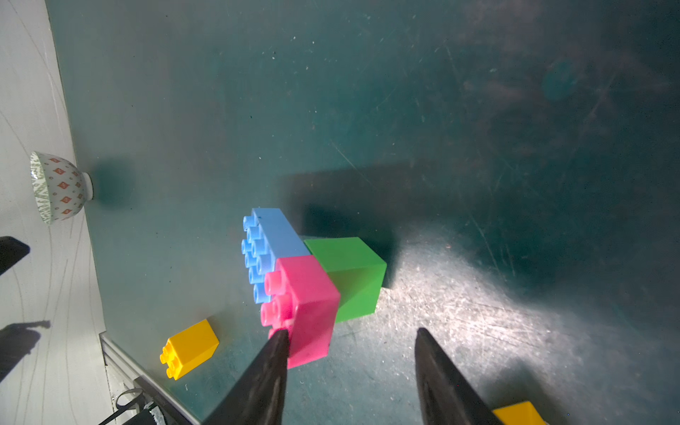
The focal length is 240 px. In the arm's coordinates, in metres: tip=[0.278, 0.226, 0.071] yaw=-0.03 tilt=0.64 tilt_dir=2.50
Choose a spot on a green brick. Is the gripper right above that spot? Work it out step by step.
Green brick: pixel (355, 267)
Going straight down, the gripper lands at: (399, 286)
Error right in the image ≈ -0.014 m
Error up in the image ≈ 0.019 m
Image right, in the arm's axes = (cos(yaw), sin(yaw)) = (cos(-0.03), sin(-0.03)) = (1.000, -0.030)
Image up, in the arm's axes = (-sin(yaw), cos(yaw)) = (0.030, 1.000)
Move = error right * image right + error up * image up = -0.014 * (1.000, -0.030) + 0.019 * (0.030, 1.000) = (-0.013, 0.019) m
Goal = tip + move = (0.278, 0.226) + (-0.013, 0.019) = (0.265, 0.245) m
Distance to move = sqrt((-0.013)^2 + 0.019^2) = 0.023 m
Lined up (within 0.02 m)? 0.023 >= 0.02, so no
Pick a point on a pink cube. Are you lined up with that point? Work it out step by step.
Pink cube: pixel (301, 310)
Going straight down, the gripper lands at: (399, 286)
Error right in the image ≈ -0.011 m
Error up in the image ≈ 0.016 m, ignoring height (the point only appears below the landing spot because of the viewpoint)
Image right, in the arm's axes = (cos(yaw), sin(yaw)) = (cos(-0.03), sin(-0.03)) = (1.000, -0.030)
Image up, in the arm's axes = (-sin(yaw), cos(yaw)) = (0.030, 1.000)
Move = error right * image right + error up * image up = -0.011 * (1.000, -0.030) + 0.016 * (0.030, 1.000) = (-0.011, 0.016) m
Goal = tip + move = (0.278, 0.226) + (-0.011, 0.016) = (0.267, 0.242) m
Distance to move = sqrt((-0.011)^2 + 0.016^2) = 0.019 m
Lined up (within 0.02 m)? 0.019 < 0.02, so yes
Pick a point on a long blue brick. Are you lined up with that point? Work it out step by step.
Long blue brick: pixel (272, 241)
Going straight down, the gripper lands at: (399, 286)
Error right in the image ≈ -0.046 m
Error up in the image ≈ 0.033 m
Image right, in the arm's axes = (cos(yaw), sin(yaw)) = (cos(-0.03), sin(-0.03)) = (1.000, -0.030)
Image up, in the arm's axes = (-sin(yaw), cos(yaw)) = (0.030, 1.000)
Move = error right * image right + error up * image up = -0.046 * (1.000, -0.030) + 0.033 * (0.030, 1.000) = (-0.045, 0.034) m
Goal = tip + move = (0.278, 0.226) + (-0.045, 0.034) = (0.233, 0.260) m
Distance to move = sqrt((-0.045)^2 + 0.034^2) = 0.056 m
Lined up (within 0.02 m)? 0.056 >= 0.02, so no
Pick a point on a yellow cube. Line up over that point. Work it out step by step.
Yellow cube: pixel (190, 347)
Going straight down, the gripper lands at: (399, 286)
Error right in the image ≈ -0.222 m
Error up in the image ≈ -0.108 m
Image right, in the arm's axes = (cos(yaw), sin(yaw)) = (cos(-0.03), sin(-0.03)) = (1.000, -0.030)
Image up, in the arm's axes = (-sin(yaw), cos(yaw)) = (0.030, 1.000)
Move = error right * image right + error up * image up = -0.222 * (1.000, -0.030) + (-0.108) * (0.030, 1.000) = (-0.225, -0.101) m
Goal = tip + move = (0.278, 0.226) + (-0.225, -0.101) = (0.053, 0.125) m
Distance to move = sqrt((-0.225)^2 + (-0.101)^2) = 0.247 m
Lined up already (within 0.02 m)? 0.247 >= 0.02, so no
